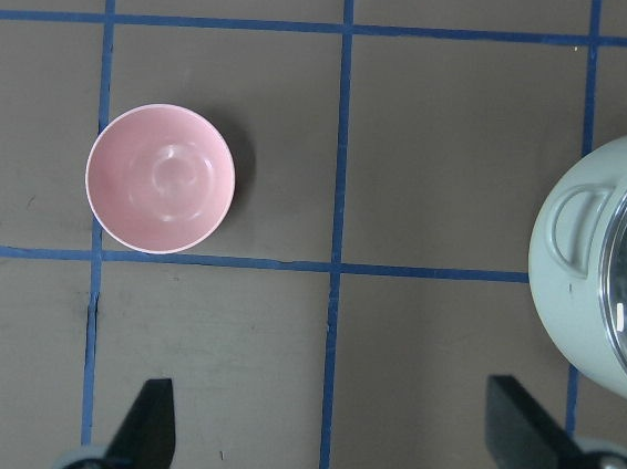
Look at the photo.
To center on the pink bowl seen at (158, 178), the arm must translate left.
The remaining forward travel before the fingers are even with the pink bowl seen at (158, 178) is 35.7 cm.
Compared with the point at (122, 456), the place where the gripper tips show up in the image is higher.
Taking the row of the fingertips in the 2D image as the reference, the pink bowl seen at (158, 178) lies above it.
